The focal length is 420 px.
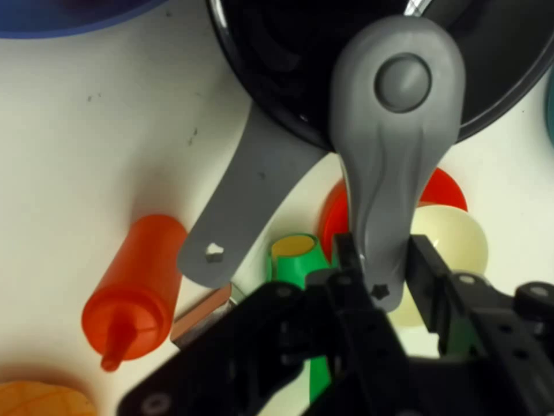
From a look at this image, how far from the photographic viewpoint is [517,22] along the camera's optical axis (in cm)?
13.7

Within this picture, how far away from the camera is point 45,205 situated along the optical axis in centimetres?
24.3

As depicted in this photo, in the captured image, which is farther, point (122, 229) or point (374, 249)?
point (122, 229)

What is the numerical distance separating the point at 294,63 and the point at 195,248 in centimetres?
8.1

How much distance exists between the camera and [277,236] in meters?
0.267

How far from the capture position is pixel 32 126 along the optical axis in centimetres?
22.7

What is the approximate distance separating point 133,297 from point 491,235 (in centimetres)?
23.7

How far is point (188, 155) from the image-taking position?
0.793 feet

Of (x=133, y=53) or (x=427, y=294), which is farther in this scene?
(x=133, y=53)

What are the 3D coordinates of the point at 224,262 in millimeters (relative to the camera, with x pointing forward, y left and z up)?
(174, 21, -22)

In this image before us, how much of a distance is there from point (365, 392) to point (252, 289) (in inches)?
8.17

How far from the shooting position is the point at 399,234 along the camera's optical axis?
154 millimetres

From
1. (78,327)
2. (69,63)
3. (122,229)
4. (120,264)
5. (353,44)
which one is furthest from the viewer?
(78,327)

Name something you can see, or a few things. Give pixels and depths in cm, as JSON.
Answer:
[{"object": "black lid", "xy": [287, 63], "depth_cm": 14.3}]

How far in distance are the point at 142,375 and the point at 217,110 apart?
18.8 cm

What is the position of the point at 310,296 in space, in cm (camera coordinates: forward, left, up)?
(12.7, -1.0, -2.7)

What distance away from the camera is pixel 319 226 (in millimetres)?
266

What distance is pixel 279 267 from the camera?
0.786 ft
